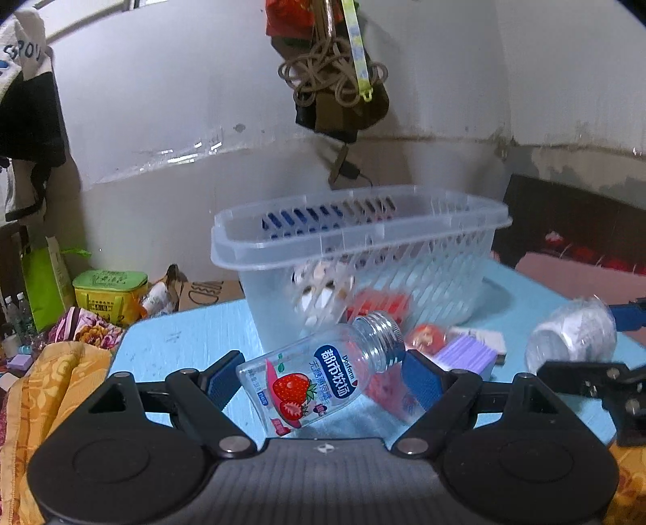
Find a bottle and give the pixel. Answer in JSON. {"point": [317, 384]}
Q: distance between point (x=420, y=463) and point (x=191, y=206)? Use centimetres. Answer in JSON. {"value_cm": 102.2}
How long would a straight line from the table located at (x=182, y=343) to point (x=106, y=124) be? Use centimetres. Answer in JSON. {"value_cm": 93.7}
